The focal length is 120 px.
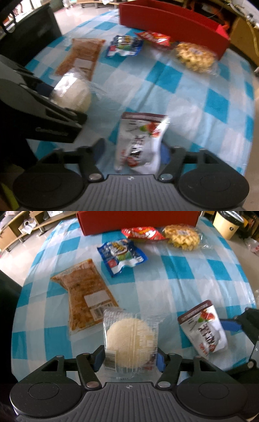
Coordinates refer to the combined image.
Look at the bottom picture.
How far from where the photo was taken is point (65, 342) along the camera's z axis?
6.49 inches

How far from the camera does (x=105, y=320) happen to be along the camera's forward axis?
131 mm

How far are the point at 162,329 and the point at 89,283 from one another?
4.91 inches

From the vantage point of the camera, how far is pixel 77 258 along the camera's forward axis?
20.5 cm

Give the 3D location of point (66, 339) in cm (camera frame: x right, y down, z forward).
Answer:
(-9.5, 2.8, 16.6)

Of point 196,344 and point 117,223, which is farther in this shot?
point 117,223

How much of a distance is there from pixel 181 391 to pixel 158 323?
83mm

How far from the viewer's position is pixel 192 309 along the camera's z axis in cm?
16.4

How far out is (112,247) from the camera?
0.19 meters

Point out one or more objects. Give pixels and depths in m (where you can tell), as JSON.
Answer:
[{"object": "long red box", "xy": [137, 220], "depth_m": 0.202}, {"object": "blue packet", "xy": [121, 254], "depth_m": 0.181}, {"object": "clear wrapper", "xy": [129, 340]}, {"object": "wrapped waffle", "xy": [182, 237], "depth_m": 0.182}, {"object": "blue-and-white checked cloth", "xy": [161, 284], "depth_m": 0.183}, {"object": "flat brown pack", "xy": [85, 295], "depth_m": 0.160}]

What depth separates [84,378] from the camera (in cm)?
6.5

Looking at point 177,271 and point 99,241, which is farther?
point 99,241

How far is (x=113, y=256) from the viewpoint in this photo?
183mm

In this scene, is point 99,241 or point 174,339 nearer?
point 174,339

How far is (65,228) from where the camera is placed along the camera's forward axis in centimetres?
25.5

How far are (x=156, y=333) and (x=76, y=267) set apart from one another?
16.1cm

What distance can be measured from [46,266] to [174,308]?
0.28 metres

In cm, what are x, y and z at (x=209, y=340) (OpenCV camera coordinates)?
(11.8, 2.8, 14.8)
